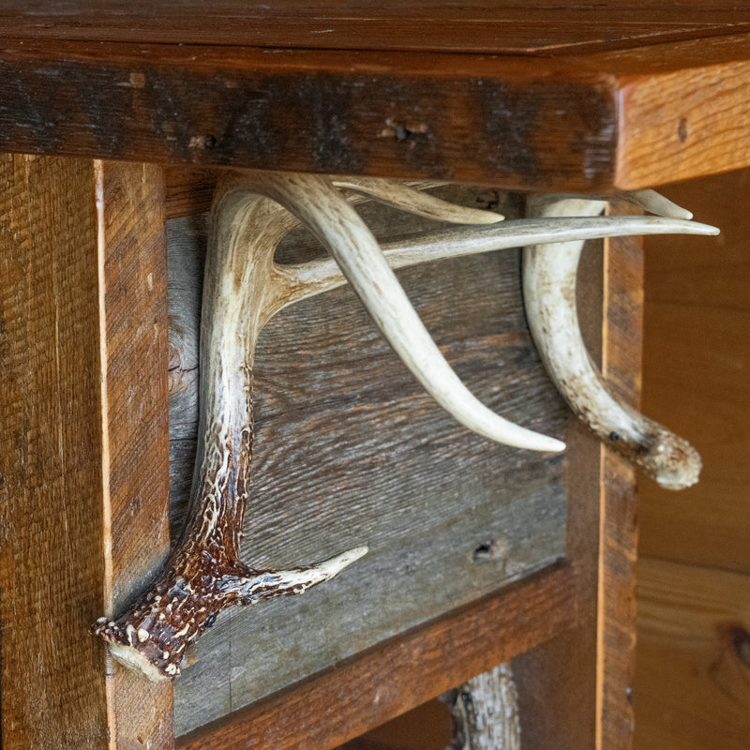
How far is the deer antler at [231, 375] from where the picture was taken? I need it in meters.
0.876 m

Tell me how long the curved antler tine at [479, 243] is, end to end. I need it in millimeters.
209 mm

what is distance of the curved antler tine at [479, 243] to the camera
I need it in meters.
0.871 m

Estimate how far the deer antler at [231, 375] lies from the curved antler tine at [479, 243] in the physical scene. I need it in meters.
0.135 m

